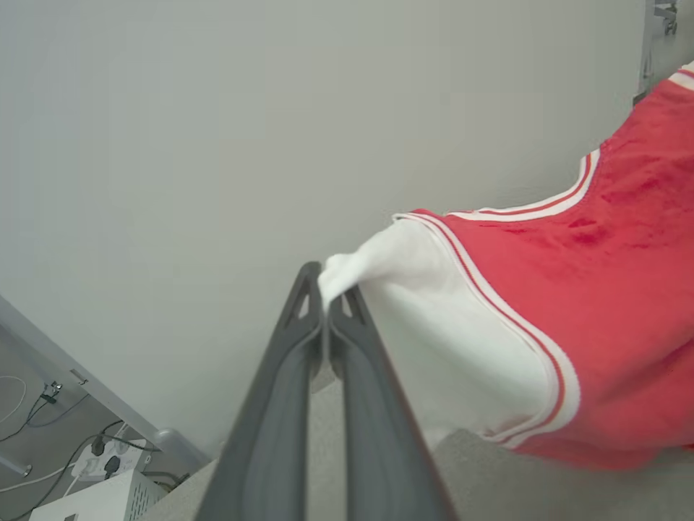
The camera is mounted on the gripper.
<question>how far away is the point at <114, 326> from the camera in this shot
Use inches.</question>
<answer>20.0 inches</answer>
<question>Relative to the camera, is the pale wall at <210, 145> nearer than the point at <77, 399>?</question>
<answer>yes</answer>
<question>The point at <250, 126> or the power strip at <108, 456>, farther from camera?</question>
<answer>the power strip at <108, 456></answer>
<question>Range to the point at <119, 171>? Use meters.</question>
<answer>0.417 meters</answer>
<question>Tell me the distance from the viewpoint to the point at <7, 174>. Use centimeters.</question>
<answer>36.7 centimeters</answer>
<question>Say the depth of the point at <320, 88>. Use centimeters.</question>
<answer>47.5 centimeters</answer>
